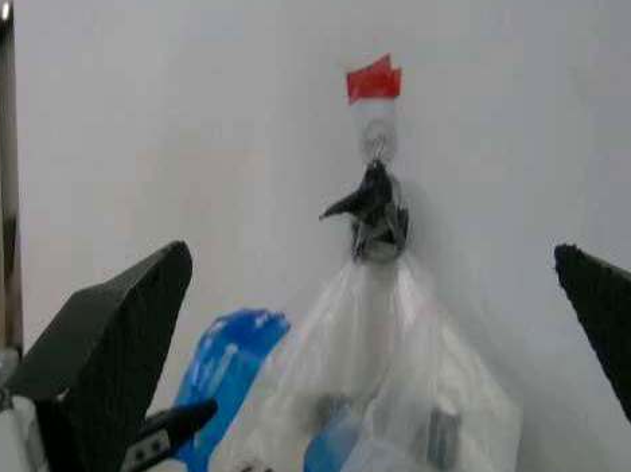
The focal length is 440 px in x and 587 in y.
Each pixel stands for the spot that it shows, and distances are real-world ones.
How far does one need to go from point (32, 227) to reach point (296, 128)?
62.8cm

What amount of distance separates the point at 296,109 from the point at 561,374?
12.76 inches

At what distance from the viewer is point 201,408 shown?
29.2 centimetres

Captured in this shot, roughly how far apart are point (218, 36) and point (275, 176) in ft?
0.555

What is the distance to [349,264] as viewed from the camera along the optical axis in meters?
0.442

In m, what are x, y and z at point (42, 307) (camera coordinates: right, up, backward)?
(-0.505, -0.099, -0.811)

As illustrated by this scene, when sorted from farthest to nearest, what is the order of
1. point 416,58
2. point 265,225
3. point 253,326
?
point 265,225 > point 416,58 > point 253,326

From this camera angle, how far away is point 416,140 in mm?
410

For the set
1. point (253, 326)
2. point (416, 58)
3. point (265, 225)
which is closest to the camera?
point (253, 326)

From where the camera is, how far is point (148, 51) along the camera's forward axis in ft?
2.120

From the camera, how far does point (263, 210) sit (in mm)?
515

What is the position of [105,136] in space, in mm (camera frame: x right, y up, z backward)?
(-335, 119, -705)

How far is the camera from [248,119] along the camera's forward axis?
1.746ft

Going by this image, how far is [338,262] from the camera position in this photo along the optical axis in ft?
1.486

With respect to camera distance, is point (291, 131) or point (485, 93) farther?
point (291, 131)

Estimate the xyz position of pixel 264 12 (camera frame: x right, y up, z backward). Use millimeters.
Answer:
(-60, 197, -521)

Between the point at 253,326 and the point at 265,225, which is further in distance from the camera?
the point at 265,225

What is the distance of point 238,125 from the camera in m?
0.541

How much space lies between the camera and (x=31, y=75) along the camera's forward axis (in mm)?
855

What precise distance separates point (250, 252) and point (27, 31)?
67.7 cm

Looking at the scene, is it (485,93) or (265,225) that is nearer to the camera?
(485,93)

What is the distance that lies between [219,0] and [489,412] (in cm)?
47.9

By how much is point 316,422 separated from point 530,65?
0.314 metres
